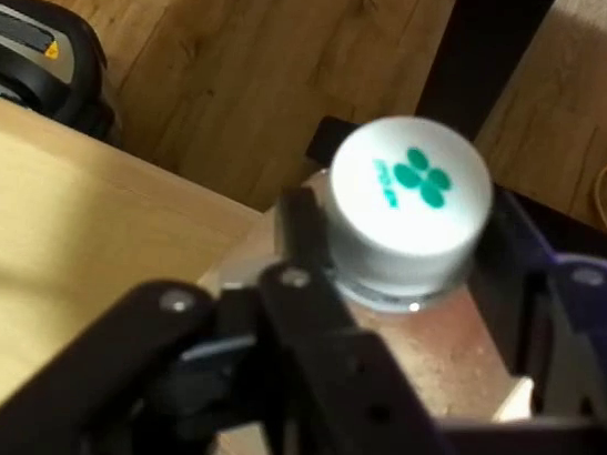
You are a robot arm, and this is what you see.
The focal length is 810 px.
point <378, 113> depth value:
1.4 meters
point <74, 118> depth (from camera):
1.1 meters
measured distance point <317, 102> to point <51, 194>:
0.9 meters
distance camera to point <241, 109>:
1.4 meters
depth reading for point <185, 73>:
1.4 meters
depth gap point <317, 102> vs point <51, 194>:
0.9 meters
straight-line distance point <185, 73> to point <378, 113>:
0.3 meters
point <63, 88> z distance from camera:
1.1 meters
